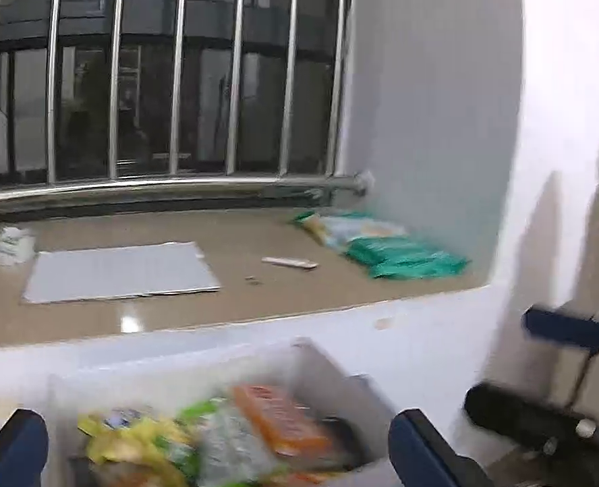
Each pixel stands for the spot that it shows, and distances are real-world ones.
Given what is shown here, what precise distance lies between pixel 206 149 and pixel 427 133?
489 millimetres

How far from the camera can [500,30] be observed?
0.648m

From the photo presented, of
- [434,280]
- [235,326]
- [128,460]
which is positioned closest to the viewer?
[128,460]

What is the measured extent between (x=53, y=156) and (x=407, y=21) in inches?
32.55

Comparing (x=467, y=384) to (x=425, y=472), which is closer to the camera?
(x=425, y=472)

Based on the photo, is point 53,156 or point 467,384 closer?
point 53,156

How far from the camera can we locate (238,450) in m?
0.331

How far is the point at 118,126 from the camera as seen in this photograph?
74.6 centimetres

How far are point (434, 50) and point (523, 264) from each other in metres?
0.480

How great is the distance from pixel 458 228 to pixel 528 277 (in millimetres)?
212

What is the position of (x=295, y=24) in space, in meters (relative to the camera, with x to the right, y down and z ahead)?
(0.010, -0.492, 0.843)

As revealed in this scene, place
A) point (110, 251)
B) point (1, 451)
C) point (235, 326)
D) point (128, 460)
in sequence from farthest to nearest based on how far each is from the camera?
point (110, 251)
point (235, 326)
point (128, 460)
point (1, 451)

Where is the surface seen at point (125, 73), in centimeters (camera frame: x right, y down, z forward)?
(-34.9, -37.4, 77.6)

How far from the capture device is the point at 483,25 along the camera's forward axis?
0.681m

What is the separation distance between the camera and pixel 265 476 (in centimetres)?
29.9

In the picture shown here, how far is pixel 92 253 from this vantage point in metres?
0.628

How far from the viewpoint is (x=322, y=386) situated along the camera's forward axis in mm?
436

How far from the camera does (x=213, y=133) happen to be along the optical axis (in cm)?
89.1

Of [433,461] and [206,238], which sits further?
[206,238]

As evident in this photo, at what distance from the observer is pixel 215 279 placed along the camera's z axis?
0.599 metres

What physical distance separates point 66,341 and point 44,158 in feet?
1.710

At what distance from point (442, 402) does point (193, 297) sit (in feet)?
1.922

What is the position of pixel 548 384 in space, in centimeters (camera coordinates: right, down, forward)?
(85.3, 42.3, 114.4)
